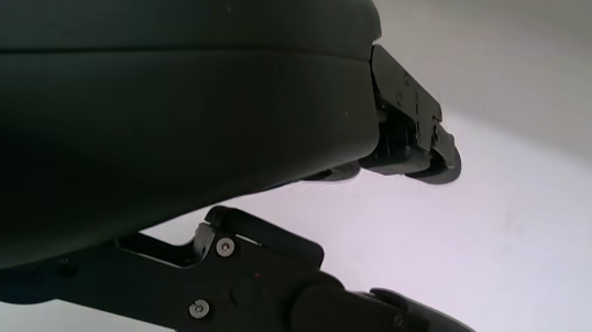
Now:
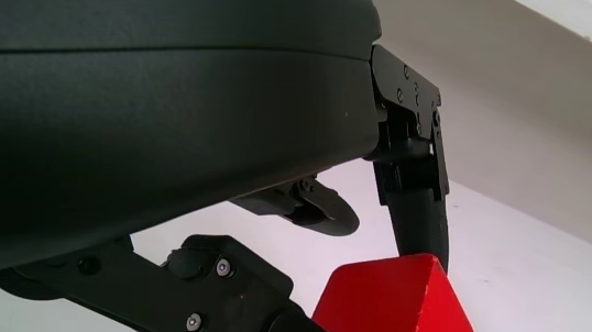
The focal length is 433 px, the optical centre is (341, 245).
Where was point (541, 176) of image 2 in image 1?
out of view
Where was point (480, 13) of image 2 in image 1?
out of view
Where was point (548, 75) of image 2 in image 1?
out of view
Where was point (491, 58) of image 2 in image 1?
out of view
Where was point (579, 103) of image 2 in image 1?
out of view
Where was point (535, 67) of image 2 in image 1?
out of view
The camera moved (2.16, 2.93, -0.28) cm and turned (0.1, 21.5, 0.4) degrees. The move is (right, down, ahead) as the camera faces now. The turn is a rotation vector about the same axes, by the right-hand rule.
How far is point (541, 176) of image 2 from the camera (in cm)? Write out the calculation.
In image 1: out of view, so can't triangulate
Estimated depth ≈ 61.4 cm
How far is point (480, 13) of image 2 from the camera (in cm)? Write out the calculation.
In image 1: out of view, so can't triangulate
Estimated depth ≈ 47.4 cm
